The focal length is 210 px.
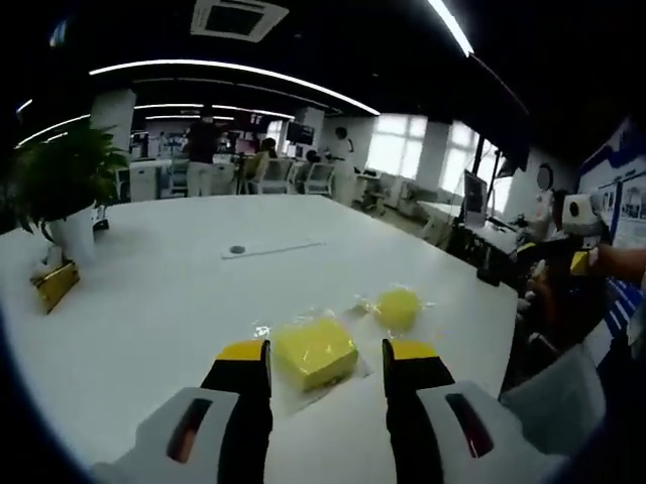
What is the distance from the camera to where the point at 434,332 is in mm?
334

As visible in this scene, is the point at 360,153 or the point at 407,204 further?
the point at 360,153

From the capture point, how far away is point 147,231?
467 mm

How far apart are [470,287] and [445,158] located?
4.73m

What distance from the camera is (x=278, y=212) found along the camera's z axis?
2.714ft

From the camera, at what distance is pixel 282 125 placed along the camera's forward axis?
5951 millimetres

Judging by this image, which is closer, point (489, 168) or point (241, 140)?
point (241, 140)

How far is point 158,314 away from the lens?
0.804 ft

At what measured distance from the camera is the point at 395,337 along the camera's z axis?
1.036ft

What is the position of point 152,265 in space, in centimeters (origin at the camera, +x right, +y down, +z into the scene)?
(-37.3, 5.0, 34.3)

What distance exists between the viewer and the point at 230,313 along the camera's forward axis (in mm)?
300

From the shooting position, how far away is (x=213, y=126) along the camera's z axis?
209.3 cm

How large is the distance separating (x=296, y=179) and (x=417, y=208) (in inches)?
112.36

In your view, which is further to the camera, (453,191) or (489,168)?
(453,191)

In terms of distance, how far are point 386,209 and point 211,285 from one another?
16.474 ft

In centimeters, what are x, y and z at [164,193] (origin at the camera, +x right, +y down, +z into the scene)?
(-234.2, -70.8, 235.1)

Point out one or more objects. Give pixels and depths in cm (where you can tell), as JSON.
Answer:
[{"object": "potted plant", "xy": [63, 187]}, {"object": "round yellow block", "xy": [398, 306], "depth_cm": 33.9}, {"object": "small gold box", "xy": [55, 285]}, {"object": "white table", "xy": [151, 293], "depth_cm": 27.6}, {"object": "small round dark fitting", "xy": [238, 249], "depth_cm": 49.3}, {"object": "square yellow block", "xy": [315, 351], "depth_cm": 22.4}]

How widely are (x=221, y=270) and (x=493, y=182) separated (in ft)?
6.36
